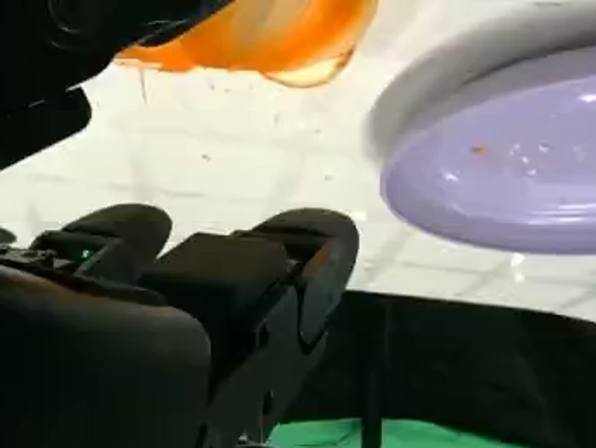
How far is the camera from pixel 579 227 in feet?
1.29

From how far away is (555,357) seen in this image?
97.7 cm

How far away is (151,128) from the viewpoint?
0.34 m

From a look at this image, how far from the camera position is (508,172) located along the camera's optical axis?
354mm

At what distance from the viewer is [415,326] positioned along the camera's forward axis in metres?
0.95

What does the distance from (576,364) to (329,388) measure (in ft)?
1.14

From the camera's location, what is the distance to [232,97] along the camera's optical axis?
310 millimetres

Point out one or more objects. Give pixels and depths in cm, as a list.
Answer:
- plate (588, 149): 33.5 cm

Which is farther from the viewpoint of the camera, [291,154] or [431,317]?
[431,317]

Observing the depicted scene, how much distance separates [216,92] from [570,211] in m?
0.21

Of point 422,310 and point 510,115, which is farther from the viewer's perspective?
point 422,310

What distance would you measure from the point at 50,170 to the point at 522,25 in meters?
0.27

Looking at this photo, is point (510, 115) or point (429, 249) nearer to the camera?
point (510, 115)

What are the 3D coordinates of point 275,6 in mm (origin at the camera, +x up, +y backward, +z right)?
(69, -209, -7)

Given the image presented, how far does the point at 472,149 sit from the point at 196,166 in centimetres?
14.6

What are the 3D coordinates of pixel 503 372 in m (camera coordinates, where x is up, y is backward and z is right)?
(-0.198, -0.959, 0.273)

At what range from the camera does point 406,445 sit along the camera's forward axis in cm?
97.7

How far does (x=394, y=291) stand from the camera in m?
0.56
